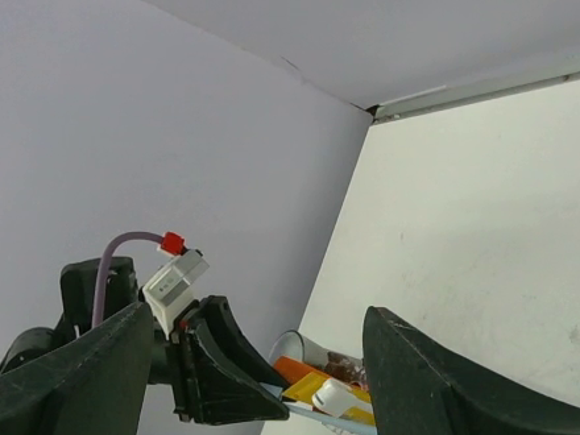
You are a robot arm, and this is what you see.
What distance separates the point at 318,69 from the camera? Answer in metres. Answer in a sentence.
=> Looking through the camera, the point at 318,69 is about 0.874 m away.
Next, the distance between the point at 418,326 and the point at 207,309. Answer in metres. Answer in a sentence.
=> The point at 418,326 and the point at 207,309 are 0.273 m apart.
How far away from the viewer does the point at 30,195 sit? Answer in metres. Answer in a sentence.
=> The point at 30,195 lies at roughly 0.758 m from the camera.
